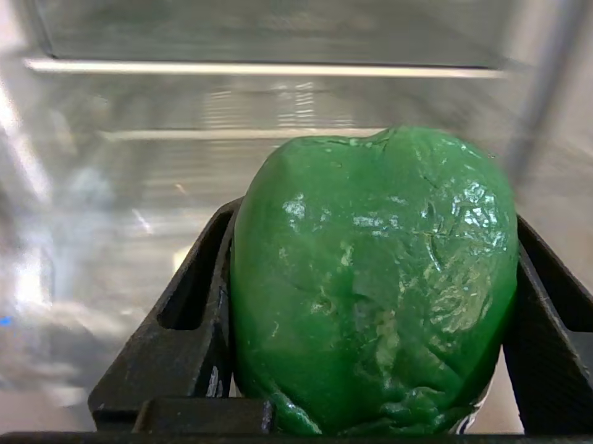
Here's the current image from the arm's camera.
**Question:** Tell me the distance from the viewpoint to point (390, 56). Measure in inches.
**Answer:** 15.8 inches

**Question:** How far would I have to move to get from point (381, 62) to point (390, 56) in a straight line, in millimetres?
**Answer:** 11 millimetres

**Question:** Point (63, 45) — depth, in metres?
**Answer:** 0.370 metres

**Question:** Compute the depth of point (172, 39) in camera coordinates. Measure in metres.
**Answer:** 0.375 metres

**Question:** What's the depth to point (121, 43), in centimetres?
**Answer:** 37.4 centimetres

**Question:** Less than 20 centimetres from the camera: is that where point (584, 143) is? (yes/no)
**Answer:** no

